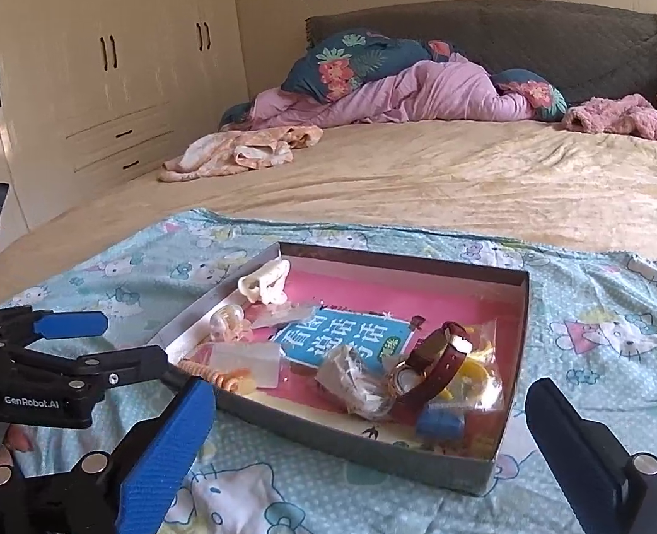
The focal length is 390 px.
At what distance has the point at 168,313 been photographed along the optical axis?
44.7cm

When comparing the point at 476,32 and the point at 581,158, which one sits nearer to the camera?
the point at 581,158

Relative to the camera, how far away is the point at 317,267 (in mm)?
466

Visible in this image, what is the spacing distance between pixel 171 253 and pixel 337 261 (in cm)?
30.5

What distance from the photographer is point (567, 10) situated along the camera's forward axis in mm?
1383

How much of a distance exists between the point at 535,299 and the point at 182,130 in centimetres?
264.2

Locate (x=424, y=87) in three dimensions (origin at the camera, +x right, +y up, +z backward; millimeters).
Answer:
(363, 712, -1384)

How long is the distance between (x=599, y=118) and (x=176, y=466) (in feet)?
5.012

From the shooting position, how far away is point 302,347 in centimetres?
34.9

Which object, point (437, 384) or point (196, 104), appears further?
point (196, 104)

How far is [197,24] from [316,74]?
1634 millimetres

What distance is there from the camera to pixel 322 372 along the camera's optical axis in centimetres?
29.6

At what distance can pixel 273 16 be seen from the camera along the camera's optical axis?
242.9 centimetres

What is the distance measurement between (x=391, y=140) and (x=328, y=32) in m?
1.460

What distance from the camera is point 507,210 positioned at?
575mm

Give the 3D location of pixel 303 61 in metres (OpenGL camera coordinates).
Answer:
(-0.117, 0.820, -1.396)

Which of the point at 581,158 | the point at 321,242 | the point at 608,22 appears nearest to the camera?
the point at 321,242

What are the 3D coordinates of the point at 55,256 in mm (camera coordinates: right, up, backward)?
(-626, 26, -724)

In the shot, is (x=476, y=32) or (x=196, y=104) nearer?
(x=476, y=32)

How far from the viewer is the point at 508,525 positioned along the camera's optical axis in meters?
0.175

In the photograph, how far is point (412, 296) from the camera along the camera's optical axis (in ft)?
1.310

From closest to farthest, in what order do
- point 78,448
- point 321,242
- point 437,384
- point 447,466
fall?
point 447,466
point 437,384
point 78,448
point 321,242

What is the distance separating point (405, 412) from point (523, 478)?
0.100 metres
